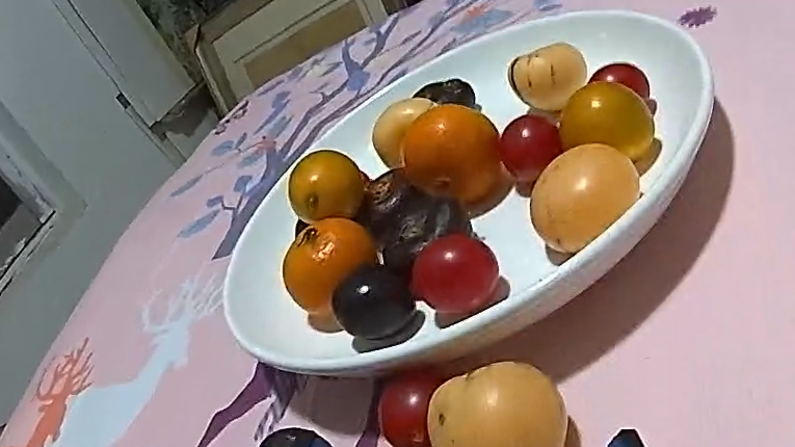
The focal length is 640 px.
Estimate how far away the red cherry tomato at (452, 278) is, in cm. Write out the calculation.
True size ≈ 2.9 cm
Endpoints: (434, 307), (479, 240)
Size in the image = √((479 - 434)² + (307 - 240)²) = 81 px
Depth = focal length × true size / size in the image = 640 × 2.9 / 81 = 22.9 cm
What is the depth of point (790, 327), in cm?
17.8
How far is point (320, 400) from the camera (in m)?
0.263
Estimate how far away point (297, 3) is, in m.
1.398
